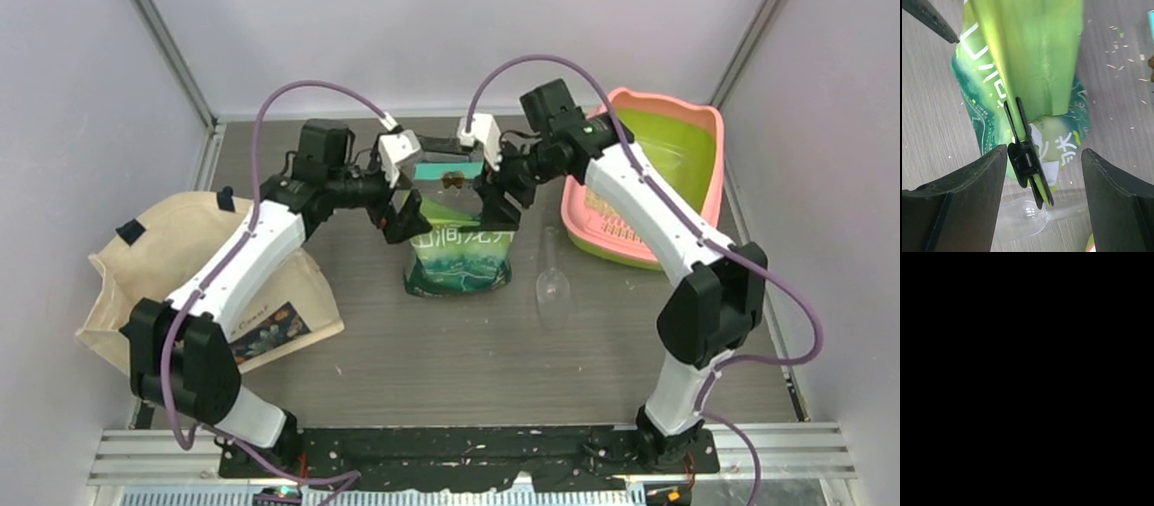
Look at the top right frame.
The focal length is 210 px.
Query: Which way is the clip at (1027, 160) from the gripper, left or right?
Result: Left
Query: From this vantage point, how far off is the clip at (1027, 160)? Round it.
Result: 6 inches
